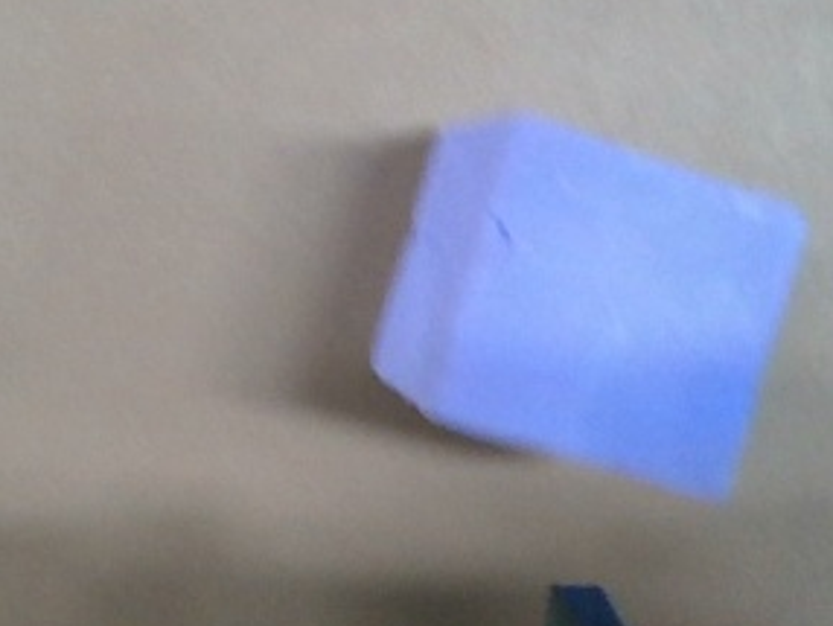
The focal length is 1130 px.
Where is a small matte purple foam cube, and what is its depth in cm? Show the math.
Location: (589, 289)
Edges: (542, 453), (632, 152)
Size in the image = √((632 − 542)² + (453 − 152)²) = 314 px
Actual size ≈ 5.8 cm
Distance = focal length × actual size / size in the image = 1130 × 5.8 / 314 = 20.9 cm
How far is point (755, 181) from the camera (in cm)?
27.3
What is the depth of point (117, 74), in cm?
25.2
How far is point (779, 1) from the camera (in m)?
0.273
